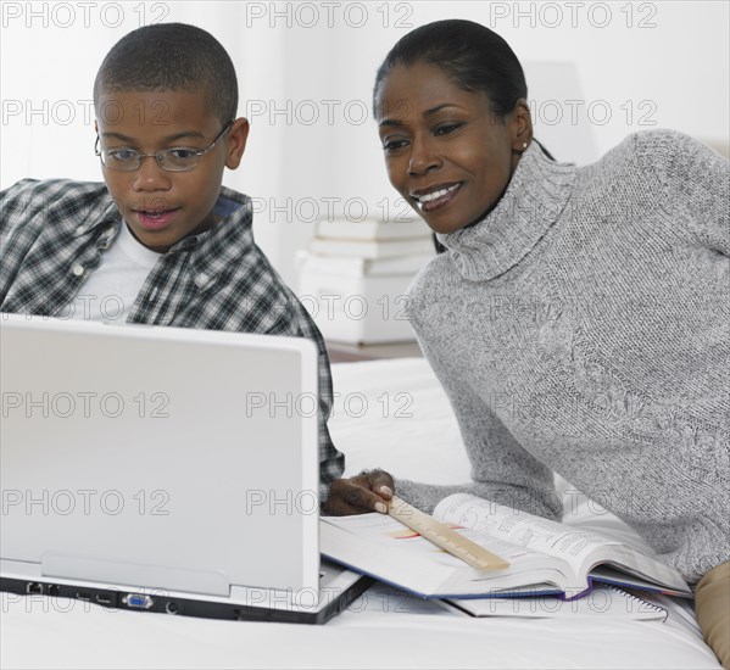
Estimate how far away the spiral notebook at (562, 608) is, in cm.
95.4
